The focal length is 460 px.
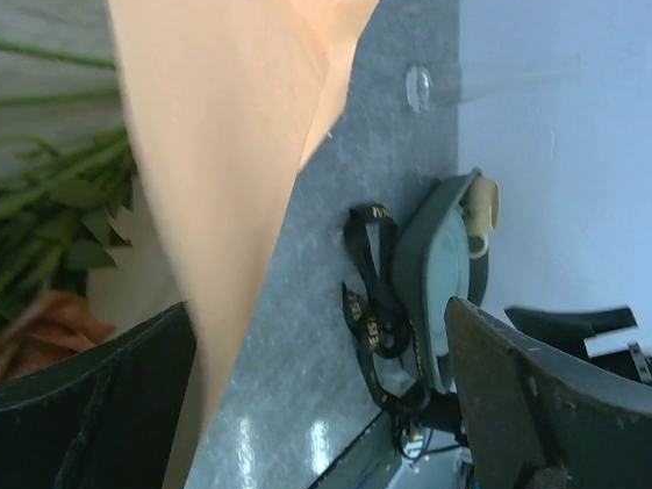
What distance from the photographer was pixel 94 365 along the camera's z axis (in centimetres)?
8.8

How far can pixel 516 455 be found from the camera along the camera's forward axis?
0.094m

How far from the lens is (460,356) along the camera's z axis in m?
0.131

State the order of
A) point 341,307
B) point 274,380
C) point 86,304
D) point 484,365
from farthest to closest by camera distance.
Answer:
point 341,307
point 274,380
point 86,304
point 484,365

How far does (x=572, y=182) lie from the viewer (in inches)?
33.03

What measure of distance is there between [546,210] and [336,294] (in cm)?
57.1

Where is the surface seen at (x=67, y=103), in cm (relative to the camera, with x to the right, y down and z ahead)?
(-13.0, -7.1, 22.7)

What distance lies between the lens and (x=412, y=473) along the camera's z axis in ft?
2.379

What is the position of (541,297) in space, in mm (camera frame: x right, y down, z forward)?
(424, 106, 896)

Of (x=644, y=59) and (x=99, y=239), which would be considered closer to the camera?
(x=99, y=239)

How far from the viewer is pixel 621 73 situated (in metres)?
0.780

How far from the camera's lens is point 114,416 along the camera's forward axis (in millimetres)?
89

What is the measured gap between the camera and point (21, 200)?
0.612 feet

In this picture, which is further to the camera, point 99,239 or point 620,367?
point 620,367

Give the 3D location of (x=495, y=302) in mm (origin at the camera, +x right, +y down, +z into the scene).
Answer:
(351, 120, 940)

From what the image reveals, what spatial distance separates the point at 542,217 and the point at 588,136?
6.49 inches

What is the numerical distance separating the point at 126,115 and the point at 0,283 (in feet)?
0.405

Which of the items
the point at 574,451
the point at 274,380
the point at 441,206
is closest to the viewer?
the point at 574,451

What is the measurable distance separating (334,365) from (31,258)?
0.354 metres

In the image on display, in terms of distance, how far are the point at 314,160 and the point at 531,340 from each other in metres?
0.354

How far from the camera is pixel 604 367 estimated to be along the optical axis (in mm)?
430

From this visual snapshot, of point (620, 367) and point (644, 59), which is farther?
point (644, 59)

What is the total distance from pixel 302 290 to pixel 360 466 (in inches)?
10.69
